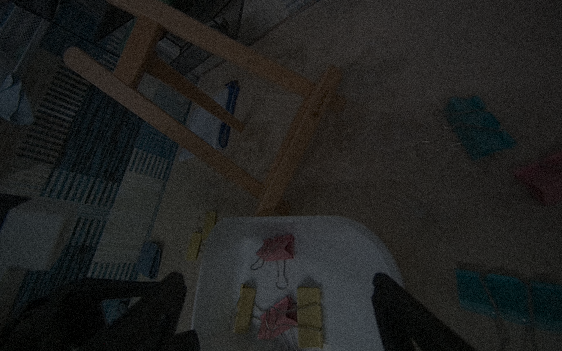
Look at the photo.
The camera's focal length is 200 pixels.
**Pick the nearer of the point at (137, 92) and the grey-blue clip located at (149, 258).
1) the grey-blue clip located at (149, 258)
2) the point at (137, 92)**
2

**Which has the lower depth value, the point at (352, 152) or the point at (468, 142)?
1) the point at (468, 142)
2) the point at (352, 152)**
1

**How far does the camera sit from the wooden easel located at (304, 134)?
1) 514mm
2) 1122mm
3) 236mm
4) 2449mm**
3

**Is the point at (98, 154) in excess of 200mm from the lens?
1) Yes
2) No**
1

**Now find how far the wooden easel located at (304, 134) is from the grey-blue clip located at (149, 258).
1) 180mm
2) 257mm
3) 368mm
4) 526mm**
4

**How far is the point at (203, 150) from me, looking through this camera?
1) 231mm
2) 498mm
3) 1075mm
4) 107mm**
1

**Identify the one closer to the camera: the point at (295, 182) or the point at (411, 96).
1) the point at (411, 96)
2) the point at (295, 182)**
1

